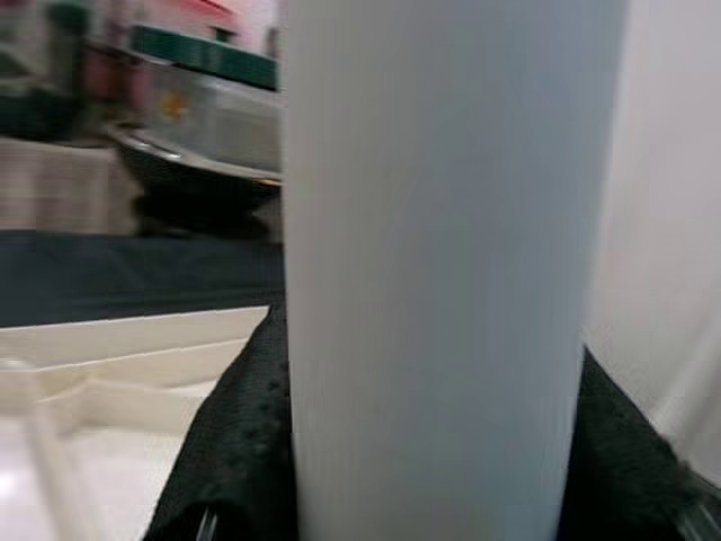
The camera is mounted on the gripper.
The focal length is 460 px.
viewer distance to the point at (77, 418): 27.2cm
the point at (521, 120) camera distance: 5.3cm
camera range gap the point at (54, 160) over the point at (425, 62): 81.0cm
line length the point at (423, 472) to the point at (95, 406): 29.1cm
